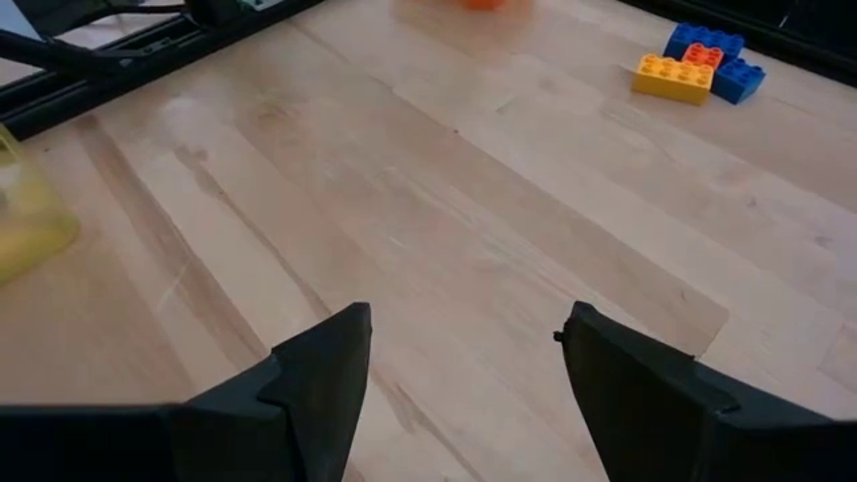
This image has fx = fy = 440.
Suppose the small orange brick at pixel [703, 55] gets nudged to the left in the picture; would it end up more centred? yes
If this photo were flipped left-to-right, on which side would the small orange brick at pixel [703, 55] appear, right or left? left
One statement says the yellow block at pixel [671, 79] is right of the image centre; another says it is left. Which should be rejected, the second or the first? the second
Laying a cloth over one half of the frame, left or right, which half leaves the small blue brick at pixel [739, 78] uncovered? left
